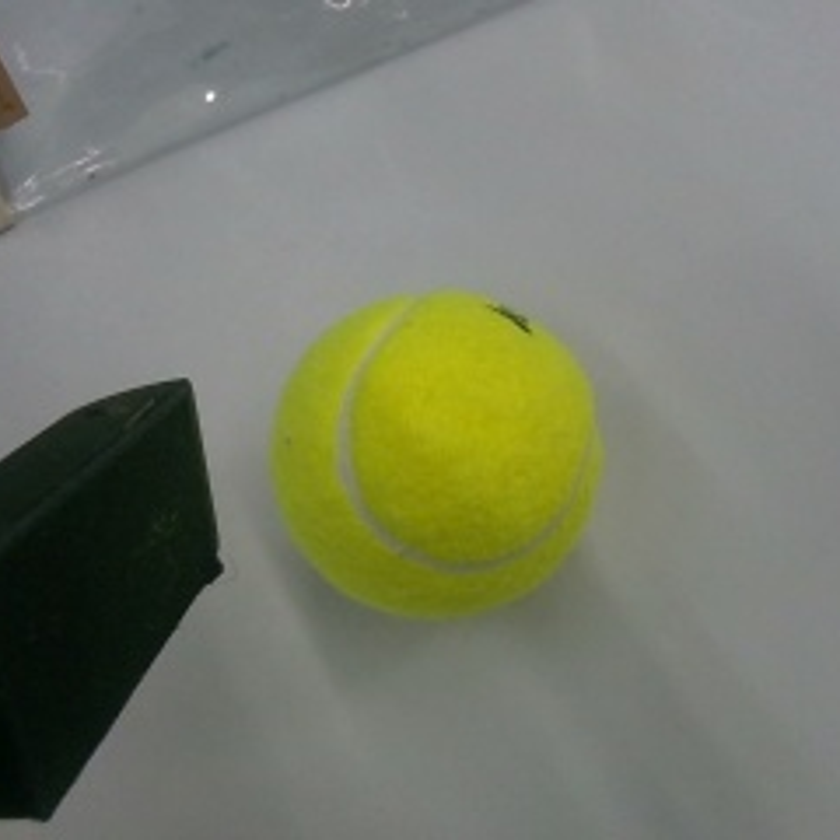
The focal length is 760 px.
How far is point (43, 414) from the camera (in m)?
0.196
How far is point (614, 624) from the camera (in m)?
0.176
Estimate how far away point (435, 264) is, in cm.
22.2
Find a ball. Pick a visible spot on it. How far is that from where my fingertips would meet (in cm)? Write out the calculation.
Where the fingertips would meet: at (586, 478), depth ~ 11.2 cm
Ball: at (432, 439), depth ~ 12.7 cm
Forward = object depth - fingertip depth = 12.7 - 11.2 = 1.5 cm
Right of the fingertips ~ -2.5 cm
Down from the fingertips ~ -0.5 cm
Distance = sqrt(forward**2 + right**2 + down**2) = sqrt(1.5**2 + (-2.5)**2 + (-0.5)**2) = 3.0 cm
